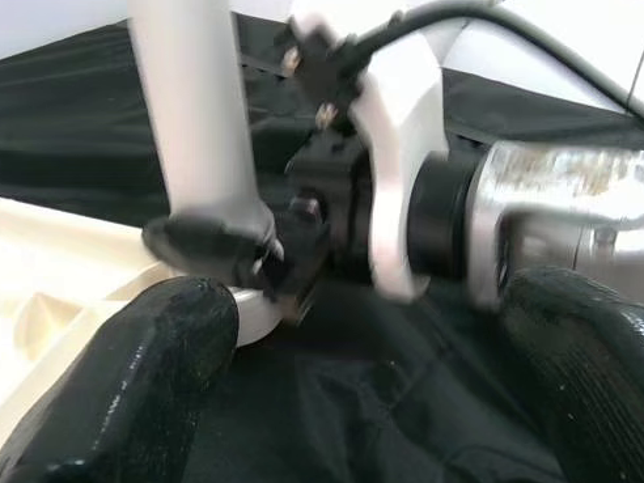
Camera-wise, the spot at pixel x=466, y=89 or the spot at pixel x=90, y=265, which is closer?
the spot at pixel x=90, y=265
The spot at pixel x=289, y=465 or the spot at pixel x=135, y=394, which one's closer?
the spot at pixel x=135, y=394
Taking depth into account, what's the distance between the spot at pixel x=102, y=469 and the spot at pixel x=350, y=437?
201 mm
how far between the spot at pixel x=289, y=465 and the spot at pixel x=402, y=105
159 mm
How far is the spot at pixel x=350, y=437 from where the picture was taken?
241 mm
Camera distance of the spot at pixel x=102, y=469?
55 mm
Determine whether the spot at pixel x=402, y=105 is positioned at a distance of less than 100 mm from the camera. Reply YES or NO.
NO
